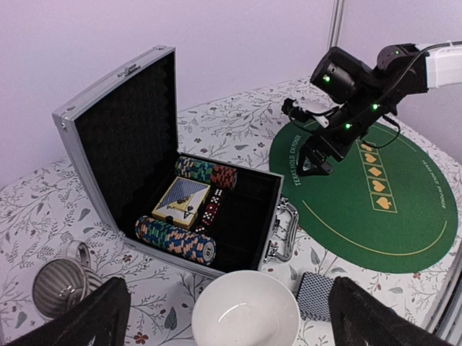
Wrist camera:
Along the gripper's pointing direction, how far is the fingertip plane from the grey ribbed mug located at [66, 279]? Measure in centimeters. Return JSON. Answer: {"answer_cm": 11.1}
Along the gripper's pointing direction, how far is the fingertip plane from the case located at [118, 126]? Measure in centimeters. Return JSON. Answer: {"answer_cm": 20.3}
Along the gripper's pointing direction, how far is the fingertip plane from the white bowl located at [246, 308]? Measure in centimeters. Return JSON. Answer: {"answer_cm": 11.1}
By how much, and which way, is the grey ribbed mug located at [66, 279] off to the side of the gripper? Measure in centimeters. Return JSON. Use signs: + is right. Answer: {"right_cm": -22.3}
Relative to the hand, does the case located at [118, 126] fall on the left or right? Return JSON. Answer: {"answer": "left"}
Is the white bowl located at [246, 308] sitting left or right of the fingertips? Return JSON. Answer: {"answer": "right"}
